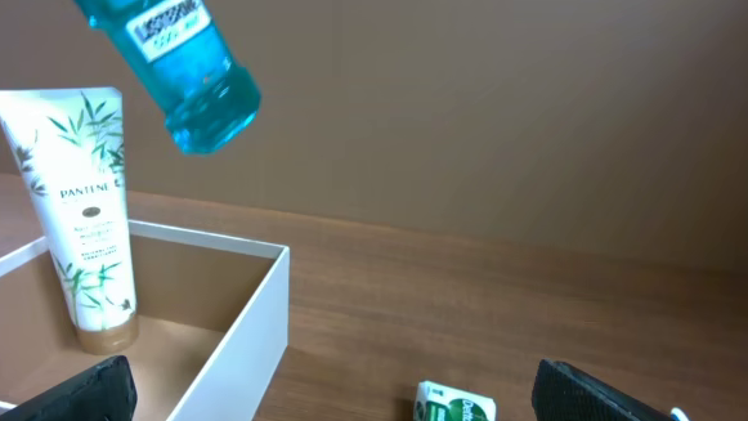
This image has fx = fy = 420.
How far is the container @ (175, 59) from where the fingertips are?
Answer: roughly 252 mm
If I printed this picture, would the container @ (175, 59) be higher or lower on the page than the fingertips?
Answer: higher
